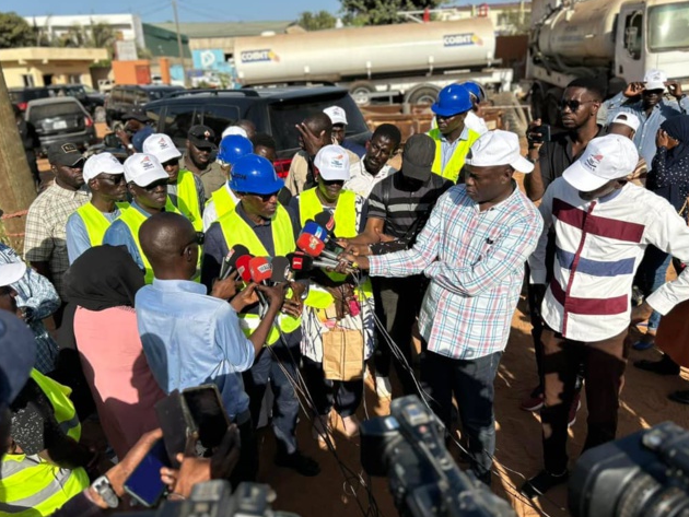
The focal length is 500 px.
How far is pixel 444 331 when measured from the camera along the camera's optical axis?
2.64m

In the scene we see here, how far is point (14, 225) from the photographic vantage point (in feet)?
19.4

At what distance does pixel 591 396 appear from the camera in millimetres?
2721

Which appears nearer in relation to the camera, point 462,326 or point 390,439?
point 390,439

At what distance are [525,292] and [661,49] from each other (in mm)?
6276

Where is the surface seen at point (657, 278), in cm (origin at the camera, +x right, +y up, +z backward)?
(274, -17, -440)

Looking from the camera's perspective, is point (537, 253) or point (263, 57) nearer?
point (537, 253)

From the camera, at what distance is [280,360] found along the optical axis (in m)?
3.19

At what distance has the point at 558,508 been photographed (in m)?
2.94

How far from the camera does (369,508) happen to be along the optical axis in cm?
286

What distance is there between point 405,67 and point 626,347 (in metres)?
16.0

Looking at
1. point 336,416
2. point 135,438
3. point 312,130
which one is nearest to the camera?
point 135,438

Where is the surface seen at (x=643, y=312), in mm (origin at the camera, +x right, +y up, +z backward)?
(1532, -275, -2577)

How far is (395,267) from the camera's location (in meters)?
2.77

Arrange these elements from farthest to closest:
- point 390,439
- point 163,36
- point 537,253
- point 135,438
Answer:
point 163,36
point 537,253
point 135,438
point 390,439

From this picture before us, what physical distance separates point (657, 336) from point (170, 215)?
3485 millimetres

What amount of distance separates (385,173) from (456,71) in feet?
50.5

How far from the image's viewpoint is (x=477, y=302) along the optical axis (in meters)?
2.55

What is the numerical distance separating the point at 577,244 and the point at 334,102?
5039mm

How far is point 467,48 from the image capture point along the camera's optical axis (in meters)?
16.8

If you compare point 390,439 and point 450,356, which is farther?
point 450,356

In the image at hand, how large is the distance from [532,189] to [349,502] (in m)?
2.48

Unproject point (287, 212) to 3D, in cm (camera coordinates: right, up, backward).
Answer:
(-35, 28, -308)
